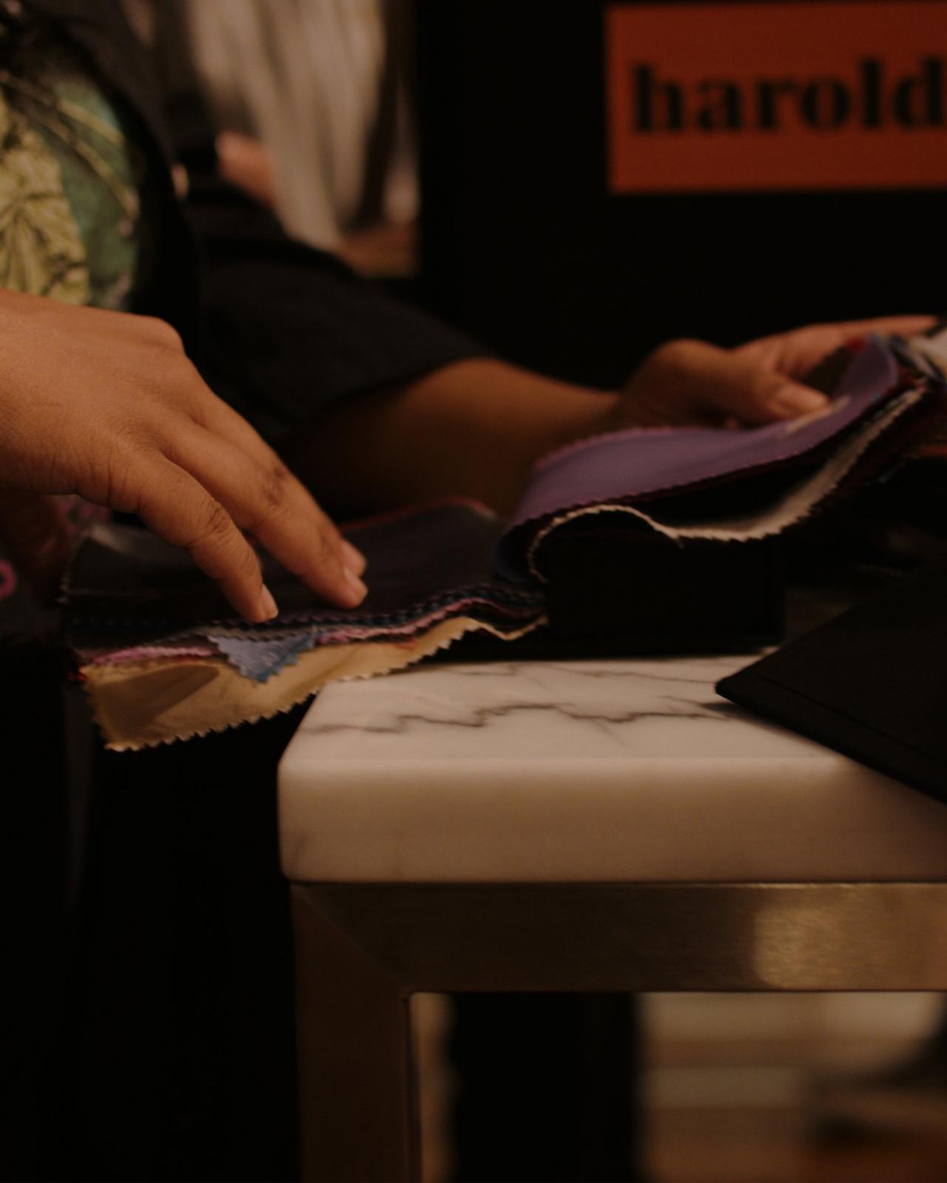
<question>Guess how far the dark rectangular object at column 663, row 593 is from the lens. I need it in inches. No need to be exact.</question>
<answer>The camera is 26 inches from the dark rectangular object at column 663, row 593.</answer>
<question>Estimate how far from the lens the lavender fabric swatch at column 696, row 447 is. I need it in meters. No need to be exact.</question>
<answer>About 0.73 meters.</answer>
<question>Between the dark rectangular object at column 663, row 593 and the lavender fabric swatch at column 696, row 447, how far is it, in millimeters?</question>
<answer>Best guess: 98 millimeters.</answer>
